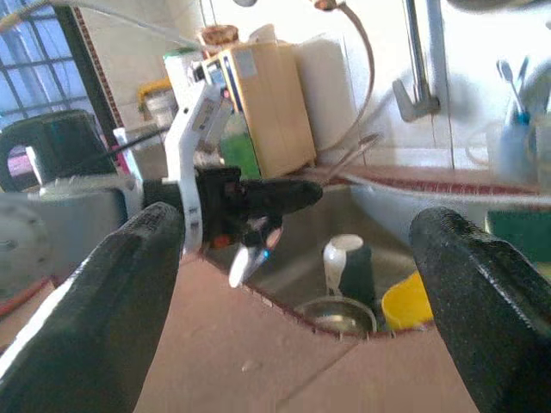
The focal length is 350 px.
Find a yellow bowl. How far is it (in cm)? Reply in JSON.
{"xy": [406, 307], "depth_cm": 45.8}
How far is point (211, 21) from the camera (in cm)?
99.9
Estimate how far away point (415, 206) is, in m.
0.551
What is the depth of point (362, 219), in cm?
65.8
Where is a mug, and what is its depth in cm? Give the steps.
Location: (347, 255)
Endpoints: (345, 234), (351, 298)
Apparent span = √((351 − 345)² + (298 − 234)²) = 64 px
Real span ≈ 10.4 cm
Depth = focal length × real span / apparent span = 350 × 10.4 / 64 = 56.9 cm
